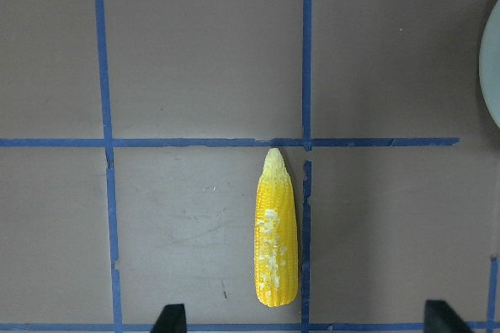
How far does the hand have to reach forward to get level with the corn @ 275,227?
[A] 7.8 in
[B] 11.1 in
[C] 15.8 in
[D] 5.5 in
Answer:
B
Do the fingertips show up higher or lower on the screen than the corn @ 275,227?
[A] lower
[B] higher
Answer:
A
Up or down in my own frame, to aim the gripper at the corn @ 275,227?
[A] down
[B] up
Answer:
A
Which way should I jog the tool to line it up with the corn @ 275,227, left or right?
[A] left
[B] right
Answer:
A
